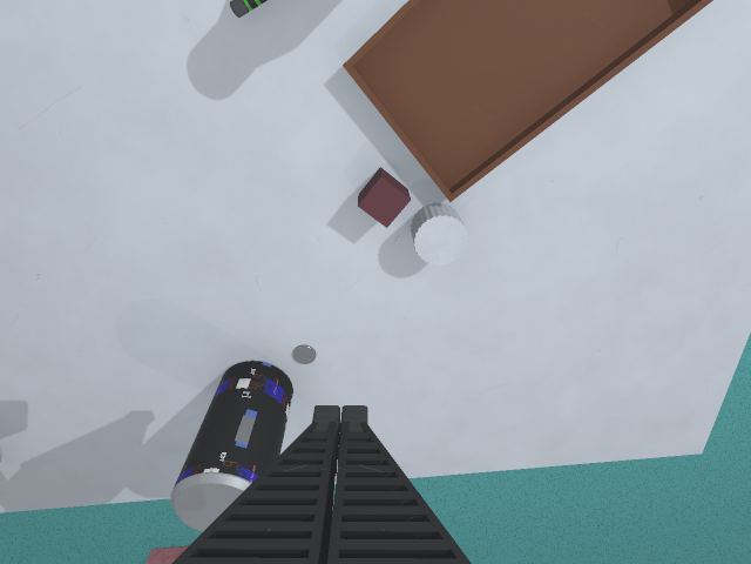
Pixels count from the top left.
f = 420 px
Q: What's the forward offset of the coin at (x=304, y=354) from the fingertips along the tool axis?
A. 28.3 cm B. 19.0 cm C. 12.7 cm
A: B.
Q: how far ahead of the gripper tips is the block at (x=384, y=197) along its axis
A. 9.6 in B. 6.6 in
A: B.
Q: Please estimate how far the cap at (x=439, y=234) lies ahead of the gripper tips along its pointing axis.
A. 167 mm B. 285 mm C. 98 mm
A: A.
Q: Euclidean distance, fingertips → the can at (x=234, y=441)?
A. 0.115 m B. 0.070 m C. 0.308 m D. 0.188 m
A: D.
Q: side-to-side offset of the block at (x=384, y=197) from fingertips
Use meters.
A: Right 0.018 m
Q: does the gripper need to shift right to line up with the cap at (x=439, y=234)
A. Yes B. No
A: A.
